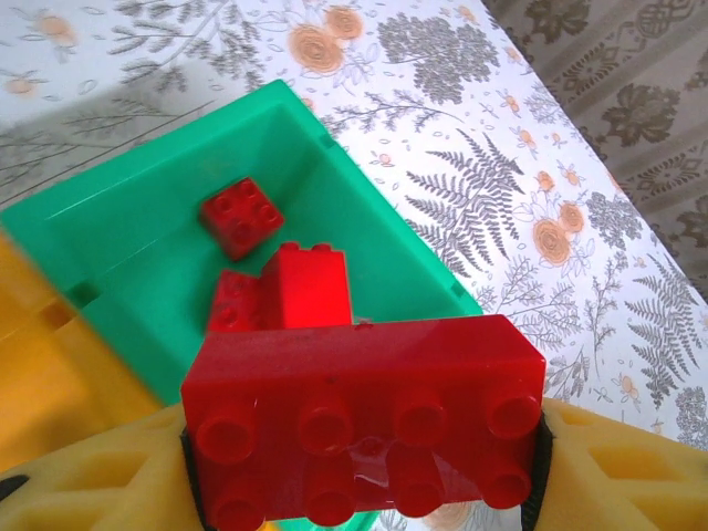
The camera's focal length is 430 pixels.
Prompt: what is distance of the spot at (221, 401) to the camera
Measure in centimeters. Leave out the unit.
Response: 7.0

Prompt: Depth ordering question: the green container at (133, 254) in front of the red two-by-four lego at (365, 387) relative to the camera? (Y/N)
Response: N

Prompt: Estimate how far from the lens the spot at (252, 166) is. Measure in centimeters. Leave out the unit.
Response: 22.3

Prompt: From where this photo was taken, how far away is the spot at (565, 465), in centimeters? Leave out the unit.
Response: 6.6

